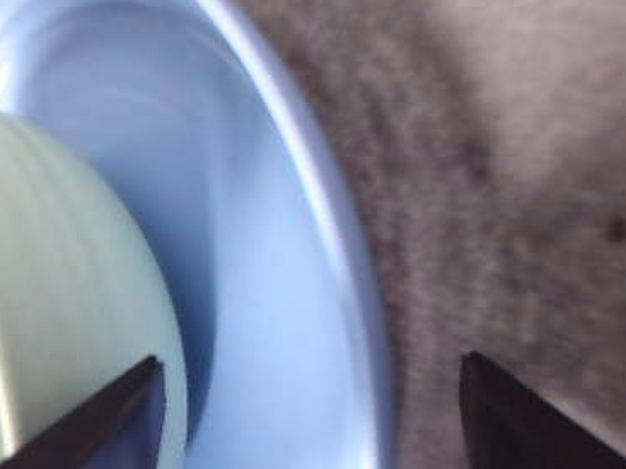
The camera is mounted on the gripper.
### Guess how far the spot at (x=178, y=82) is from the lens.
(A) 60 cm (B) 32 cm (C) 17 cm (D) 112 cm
C

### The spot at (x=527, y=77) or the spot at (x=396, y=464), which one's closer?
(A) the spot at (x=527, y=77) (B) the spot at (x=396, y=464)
A

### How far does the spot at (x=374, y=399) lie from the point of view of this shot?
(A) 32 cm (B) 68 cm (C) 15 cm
C

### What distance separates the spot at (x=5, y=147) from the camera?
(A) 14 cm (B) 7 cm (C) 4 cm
A

